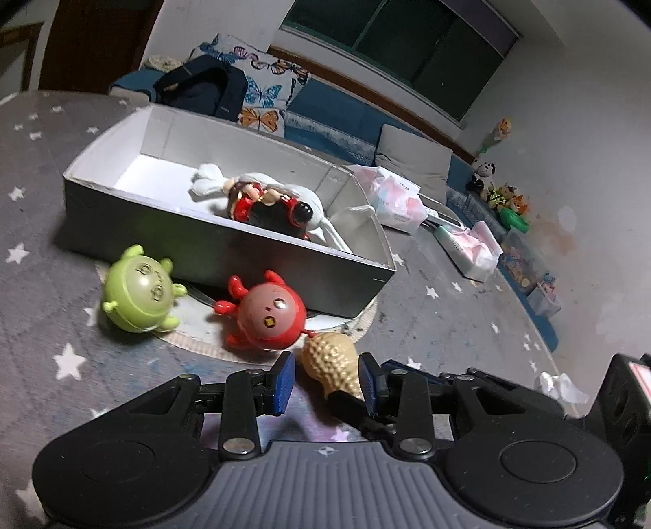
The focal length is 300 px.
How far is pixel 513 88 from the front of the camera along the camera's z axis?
6.653 ft

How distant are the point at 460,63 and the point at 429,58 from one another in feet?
1.163

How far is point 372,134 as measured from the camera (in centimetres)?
189.4

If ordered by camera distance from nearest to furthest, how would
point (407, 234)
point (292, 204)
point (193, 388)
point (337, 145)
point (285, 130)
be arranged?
1. point (193, 388)
2. point (292, 204)
3. point (407, 234)
4. point (285, 130)
5. point (337, 145)

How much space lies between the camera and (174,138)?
0.994 feet

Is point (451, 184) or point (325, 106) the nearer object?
point (325, 106)

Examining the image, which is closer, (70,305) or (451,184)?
(70,305)

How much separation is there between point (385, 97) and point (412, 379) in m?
2.561

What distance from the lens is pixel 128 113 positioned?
0.377m

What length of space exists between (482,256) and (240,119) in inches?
52.35

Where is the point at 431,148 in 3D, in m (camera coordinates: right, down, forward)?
(0.733, -0.980, 1.905)

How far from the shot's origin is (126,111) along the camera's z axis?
37.8 cm

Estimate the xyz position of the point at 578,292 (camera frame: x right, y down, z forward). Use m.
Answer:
(1.707, 0.039, 1.538)

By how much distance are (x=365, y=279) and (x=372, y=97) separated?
2336 mm

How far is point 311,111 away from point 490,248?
5.270ft

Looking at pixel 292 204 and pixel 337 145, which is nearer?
pixel 292 204

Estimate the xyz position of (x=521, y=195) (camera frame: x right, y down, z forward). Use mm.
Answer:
(1571, -743, 2012)

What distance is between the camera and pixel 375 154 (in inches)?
76.56

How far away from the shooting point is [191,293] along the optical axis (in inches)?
9.02

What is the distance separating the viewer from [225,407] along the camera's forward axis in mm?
78

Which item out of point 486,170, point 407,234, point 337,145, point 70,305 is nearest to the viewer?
point 70,305

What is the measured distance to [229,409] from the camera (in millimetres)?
77

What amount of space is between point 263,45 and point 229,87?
2.675 feet
